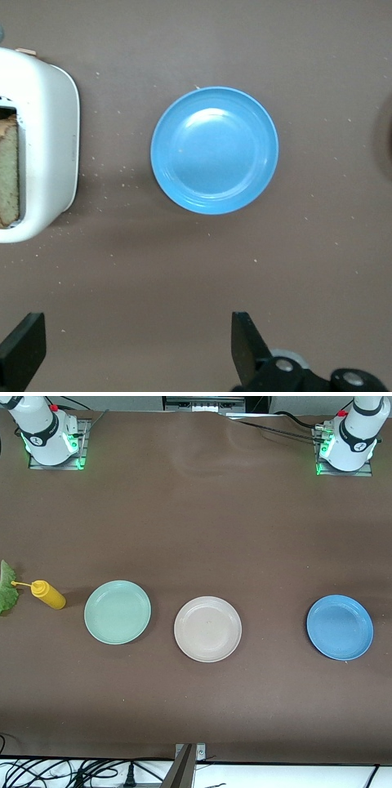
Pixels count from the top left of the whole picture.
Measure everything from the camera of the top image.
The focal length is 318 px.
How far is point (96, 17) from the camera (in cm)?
46.2
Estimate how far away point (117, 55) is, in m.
0.476
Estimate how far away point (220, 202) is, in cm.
52.0
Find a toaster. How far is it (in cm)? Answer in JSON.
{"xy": [50, 138], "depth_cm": 36.2}
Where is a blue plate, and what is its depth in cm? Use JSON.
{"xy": [215, 150], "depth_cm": 50.8}
